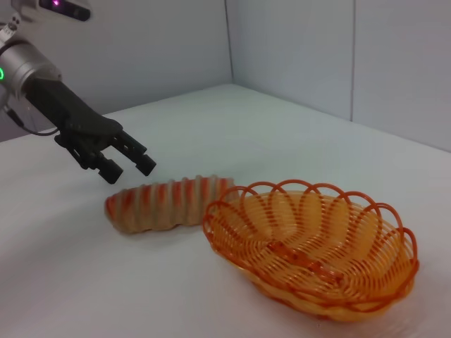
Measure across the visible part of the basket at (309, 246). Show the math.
True span ≈ 17.8 cm
Edges: (205, 216), (414, 275)
Span in pixels = √((414 − 205)² + (275 − 216)²) = 217 px
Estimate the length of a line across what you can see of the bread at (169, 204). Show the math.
True span ≈ 5.1 cm
Edges: (166, 182), (174, 227)
Span in pixels = √((174 − 166)² + (227 − 182)²) = 46 px
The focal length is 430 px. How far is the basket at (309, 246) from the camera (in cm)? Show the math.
Distance = focal length × true span / span in pixels = 430 × 17.8 / 217 = 35.3 cm
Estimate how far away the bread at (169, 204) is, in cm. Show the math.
Distance = focal length × true span / span in pixels = 430 × 5.1 / 46 = 47.7 cm
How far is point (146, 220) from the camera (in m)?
0.448
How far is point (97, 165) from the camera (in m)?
0.456
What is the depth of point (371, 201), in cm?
36.2
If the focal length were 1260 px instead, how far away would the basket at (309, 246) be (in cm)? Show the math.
Distance = focal length × true span / span in pixels = 1260 × 17.8 / 217 = 103.4 cm
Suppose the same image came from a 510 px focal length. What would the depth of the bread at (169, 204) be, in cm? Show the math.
Distance = focal length × true span / span in pixels = 510 × 5.1 / 46 = 56.5 cm
